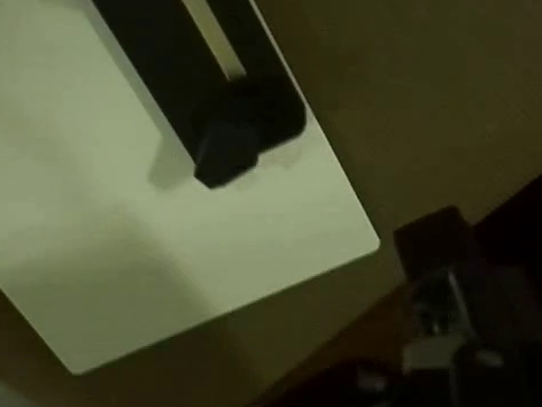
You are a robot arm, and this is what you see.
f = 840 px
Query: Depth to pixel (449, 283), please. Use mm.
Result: 162
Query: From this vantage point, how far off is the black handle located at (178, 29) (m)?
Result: 0.382
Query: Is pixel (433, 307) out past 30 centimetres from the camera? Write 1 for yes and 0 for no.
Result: 0
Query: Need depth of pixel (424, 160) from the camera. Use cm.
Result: 43.8
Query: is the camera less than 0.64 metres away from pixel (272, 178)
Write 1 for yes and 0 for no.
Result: 1
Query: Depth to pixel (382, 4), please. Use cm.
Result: 39.6
